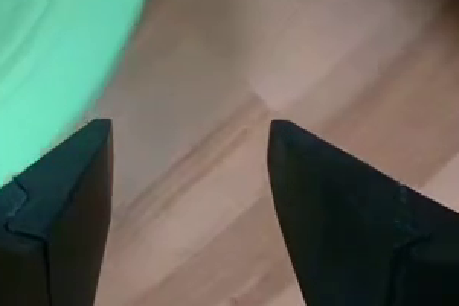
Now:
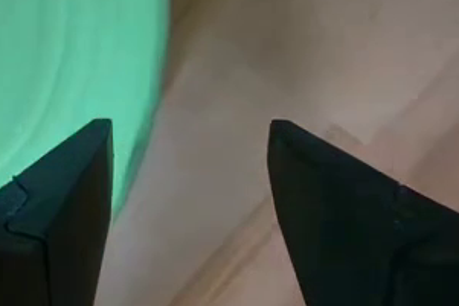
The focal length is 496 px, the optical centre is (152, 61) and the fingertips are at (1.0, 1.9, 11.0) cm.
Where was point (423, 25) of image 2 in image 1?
[330, 25]
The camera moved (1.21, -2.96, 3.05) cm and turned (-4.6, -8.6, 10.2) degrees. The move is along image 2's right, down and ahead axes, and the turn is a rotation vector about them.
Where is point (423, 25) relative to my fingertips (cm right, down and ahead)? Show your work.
In image 1: (330, 25)
Lens distortion: small
Corrected for the turn = (330, 25) rotated by (4.6, 8.6, -10.2) degrees = (408, -60)
Shift in y = -60 - 25 = -85 px
Pixels from centre = -60 - 61 = -121 px
Depth = (focal length * move down - pixels from centre * move ahead) / shift = (496 * (-2.96) - (-121) * 3.05) / (-85) = (-1468.16 - (-369.05)) / (-85) = -1099.11 / (-85) = 12.9 cm
Right of the camera = (x - centre x) * depth / focal length = (423 - 152) * 12.9 / 496 = 7.0 cm
Down from the camera = (y - centre y) * depth / focal length = (25 - 61) * 12.9 / 496 = -0.9 cm
Offset = (right, down, depth) - fingertips = (7.0, -0.9, 12.9) - (1.0, 1.9, 11.0) = (6.0, -2.8, 1.9) cm
Between the fingers? no
